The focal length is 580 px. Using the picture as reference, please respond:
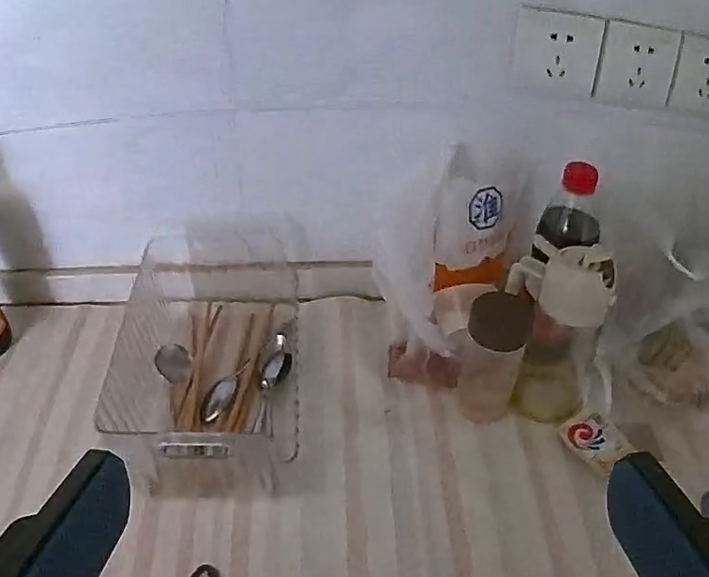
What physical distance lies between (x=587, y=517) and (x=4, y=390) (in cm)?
61.3

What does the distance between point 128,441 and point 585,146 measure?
1.703 feet

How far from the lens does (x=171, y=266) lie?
636 mm

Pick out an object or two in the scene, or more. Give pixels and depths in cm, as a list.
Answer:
- white bag [485,225]: 55.9 cm

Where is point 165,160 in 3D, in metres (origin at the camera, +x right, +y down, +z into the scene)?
(-0.194, -0.130, 0.565)

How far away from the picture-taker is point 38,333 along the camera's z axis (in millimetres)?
625

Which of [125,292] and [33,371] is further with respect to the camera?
[125,292]

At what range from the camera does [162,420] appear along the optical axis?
538 millimetres

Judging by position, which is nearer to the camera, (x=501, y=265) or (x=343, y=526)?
(x=343, y=526)

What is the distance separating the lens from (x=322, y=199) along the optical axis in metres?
0.603

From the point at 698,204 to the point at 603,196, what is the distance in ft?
0.447

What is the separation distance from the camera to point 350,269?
660mm

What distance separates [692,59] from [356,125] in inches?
14.21

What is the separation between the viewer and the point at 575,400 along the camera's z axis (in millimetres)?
553

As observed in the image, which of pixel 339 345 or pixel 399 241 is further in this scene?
pixel 339 345

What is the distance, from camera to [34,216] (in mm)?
598

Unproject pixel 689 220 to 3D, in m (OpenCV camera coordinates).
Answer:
(0.411, -0.084, 0.626)

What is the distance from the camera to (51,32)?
1.528ft
